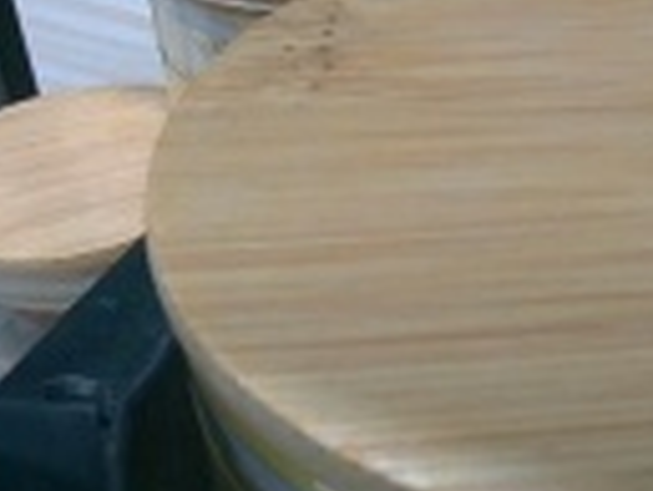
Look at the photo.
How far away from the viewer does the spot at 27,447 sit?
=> 2.8 inches
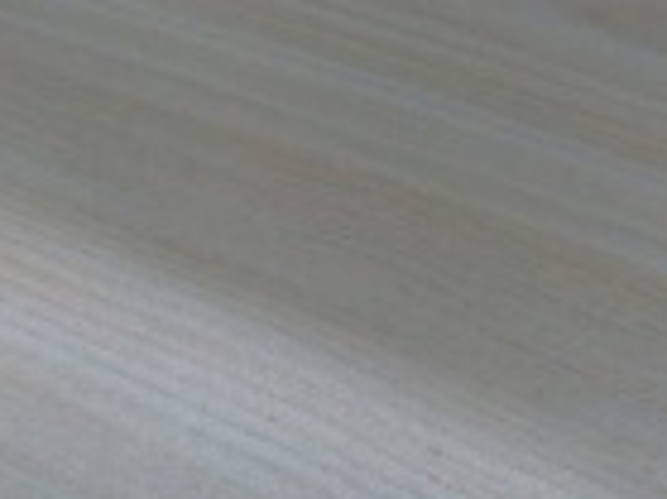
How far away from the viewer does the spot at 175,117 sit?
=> 6.8 inches
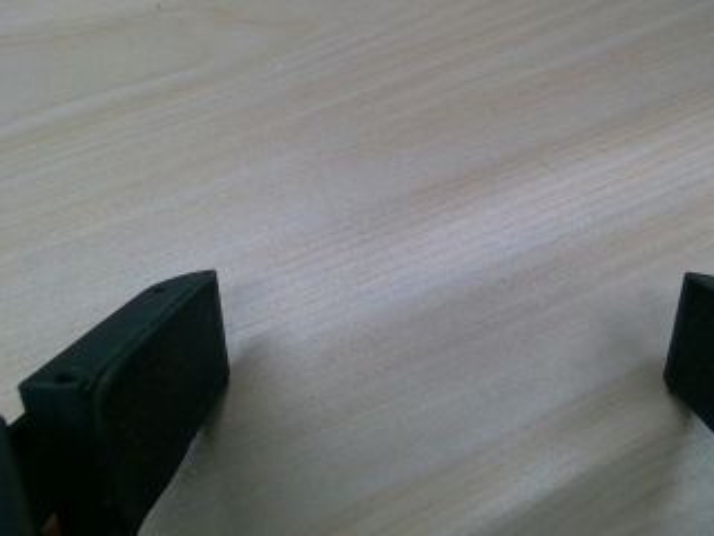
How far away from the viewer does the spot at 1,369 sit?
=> 4.2 inches
